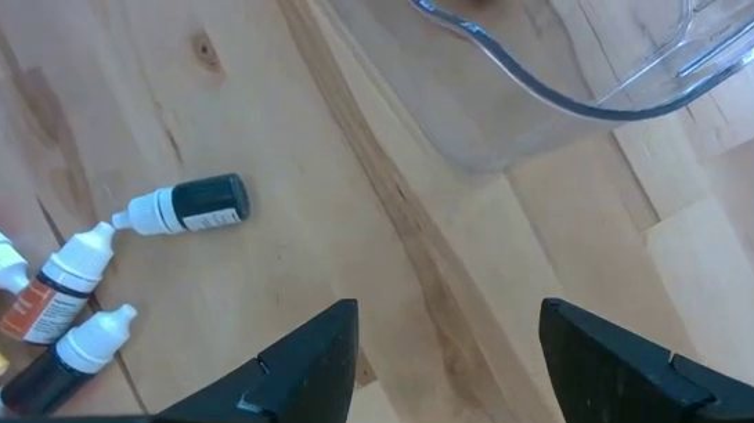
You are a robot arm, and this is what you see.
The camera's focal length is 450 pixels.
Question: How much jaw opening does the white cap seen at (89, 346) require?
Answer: 1.5 centimeters

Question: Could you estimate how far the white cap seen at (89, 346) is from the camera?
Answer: 16.2 centimeters

